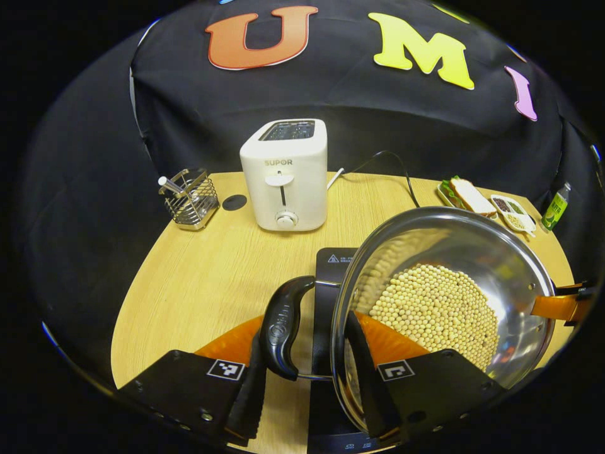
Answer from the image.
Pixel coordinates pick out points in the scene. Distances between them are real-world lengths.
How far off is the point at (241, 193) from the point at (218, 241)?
About 14.6cm
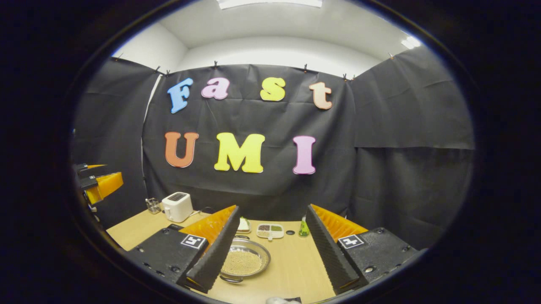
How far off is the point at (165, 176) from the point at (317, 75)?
About 163.1cm
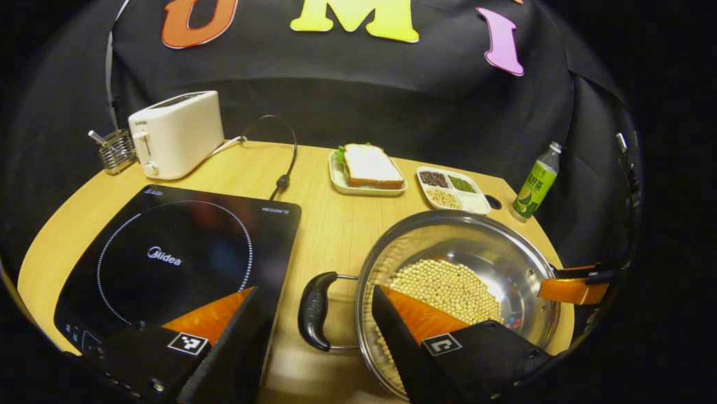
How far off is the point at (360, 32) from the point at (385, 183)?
About 43.6cm
